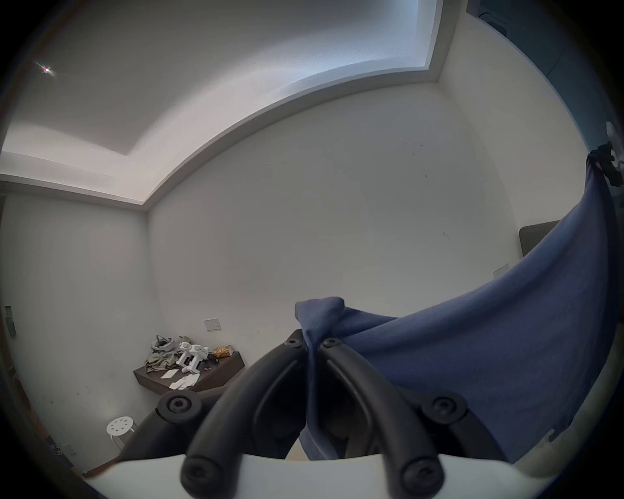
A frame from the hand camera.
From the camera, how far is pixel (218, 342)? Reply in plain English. Depth: 1.28 meters.
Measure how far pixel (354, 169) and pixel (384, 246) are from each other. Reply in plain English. They're about 0.51 meters apart.
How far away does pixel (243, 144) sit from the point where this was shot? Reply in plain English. It's roughly 1.26 meters from the lens.
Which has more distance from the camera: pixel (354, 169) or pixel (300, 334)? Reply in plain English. pixel (354, 169)
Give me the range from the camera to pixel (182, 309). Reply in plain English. The depth is 1.38 meters.
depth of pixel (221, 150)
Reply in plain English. It's about 1.28 meters away.
